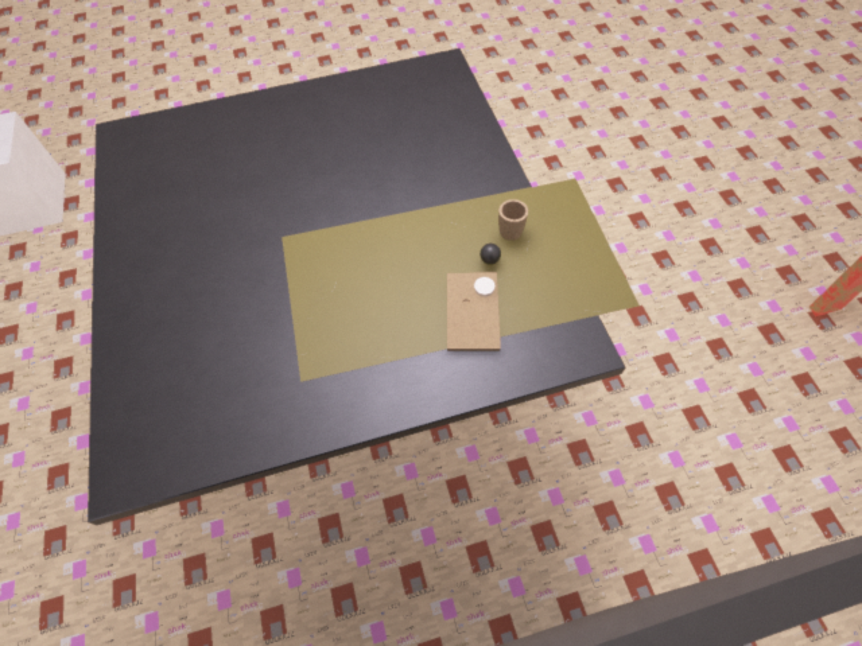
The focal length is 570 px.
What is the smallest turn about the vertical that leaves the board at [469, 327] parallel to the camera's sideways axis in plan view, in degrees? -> about 89°
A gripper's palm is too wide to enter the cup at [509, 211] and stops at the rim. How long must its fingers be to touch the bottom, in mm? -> about 55 mm
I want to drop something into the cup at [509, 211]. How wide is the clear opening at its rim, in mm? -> about 45 mm
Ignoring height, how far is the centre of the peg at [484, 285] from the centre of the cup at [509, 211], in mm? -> about 150 mm
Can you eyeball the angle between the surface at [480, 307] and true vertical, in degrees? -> about 90°
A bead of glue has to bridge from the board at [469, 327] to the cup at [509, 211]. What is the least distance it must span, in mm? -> about 85 mm
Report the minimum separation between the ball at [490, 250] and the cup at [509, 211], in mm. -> about 35 mm
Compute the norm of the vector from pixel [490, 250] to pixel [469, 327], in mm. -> about 154 mm
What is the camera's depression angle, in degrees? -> about 60°
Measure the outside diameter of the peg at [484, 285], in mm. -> about 36 mm
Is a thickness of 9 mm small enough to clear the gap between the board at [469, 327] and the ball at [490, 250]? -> yes
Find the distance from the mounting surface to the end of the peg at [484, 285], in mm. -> about 9 mm
